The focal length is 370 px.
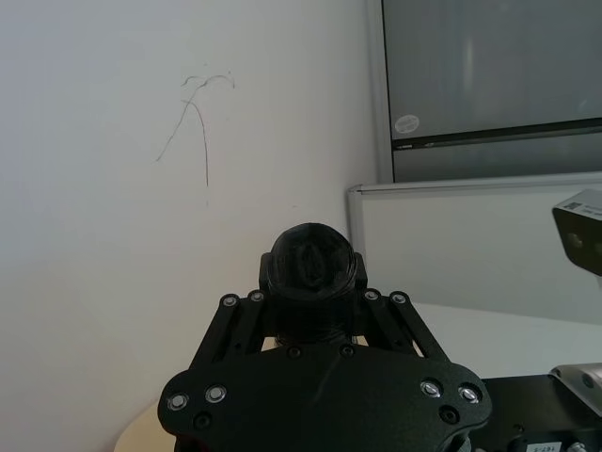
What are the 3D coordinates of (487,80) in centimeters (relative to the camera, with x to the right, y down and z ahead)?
(56.7, -44.3, 110.8)

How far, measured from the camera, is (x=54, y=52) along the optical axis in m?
0.301

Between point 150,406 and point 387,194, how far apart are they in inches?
28.46

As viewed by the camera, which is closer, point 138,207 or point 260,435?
point 260,435

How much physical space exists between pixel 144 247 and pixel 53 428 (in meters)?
0.189

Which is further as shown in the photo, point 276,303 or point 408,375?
point 276,303

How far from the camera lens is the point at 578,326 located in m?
0.801

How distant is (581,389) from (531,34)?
1139 mm

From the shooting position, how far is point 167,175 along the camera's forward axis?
16.61 inches

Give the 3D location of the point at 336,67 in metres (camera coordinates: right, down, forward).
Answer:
(0.083, -0.365, 0.842)

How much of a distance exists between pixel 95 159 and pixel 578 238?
0.380 m

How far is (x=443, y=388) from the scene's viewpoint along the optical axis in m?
0.106

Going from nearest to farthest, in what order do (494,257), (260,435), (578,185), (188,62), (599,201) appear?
(260,435) → (599,201) → (188,62) → (578,185) → (494,257)

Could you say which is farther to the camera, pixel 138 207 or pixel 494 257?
pixel 494 257

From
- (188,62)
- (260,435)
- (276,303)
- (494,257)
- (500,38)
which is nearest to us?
(260,435)

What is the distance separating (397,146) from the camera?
1275 mm

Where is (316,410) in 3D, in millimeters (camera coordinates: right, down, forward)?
(5, 49, 100)

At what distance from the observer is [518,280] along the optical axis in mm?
871

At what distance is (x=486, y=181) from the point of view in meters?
0.851

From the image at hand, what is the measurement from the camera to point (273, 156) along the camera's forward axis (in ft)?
2.037

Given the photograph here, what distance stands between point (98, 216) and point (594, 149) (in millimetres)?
1252

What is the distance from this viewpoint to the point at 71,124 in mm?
320

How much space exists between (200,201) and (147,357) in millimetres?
200
